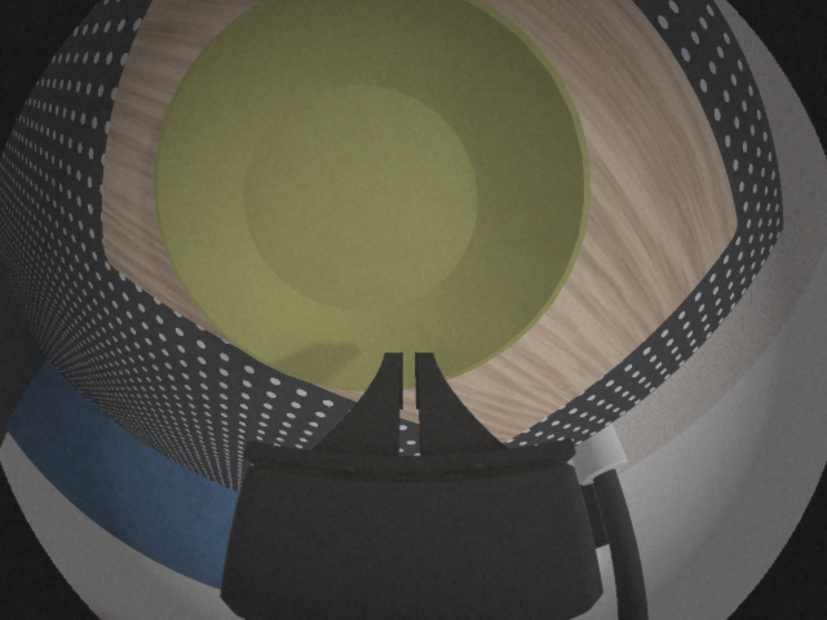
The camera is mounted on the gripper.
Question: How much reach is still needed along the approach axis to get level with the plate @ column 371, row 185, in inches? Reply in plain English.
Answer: The remaining forward travel before the fingers are even with the plate @ column 371, row 185 is 1.1 inches.

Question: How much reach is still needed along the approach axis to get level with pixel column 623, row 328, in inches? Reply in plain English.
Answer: The remaining forward travel before the fingers are even with pixel column 623, row 328 is 1.2 inches.

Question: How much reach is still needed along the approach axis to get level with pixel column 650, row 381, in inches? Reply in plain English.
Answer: The remaining forward travel before the fingers are even with pixel column 650, row 381 is 1.1 inches.

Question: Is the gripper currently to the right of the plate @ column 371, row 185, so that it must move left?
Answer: yes

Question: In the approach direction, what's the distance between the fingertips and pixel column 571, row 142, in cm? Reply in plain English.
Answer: The approach-axis offset between the TCP and pixel column 571, row 142 is 0.9 centimetres.

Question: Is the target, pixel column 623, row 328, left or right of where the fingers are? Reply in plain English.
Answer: Pixel column 623, row 328 is positioned to the gripper's right.

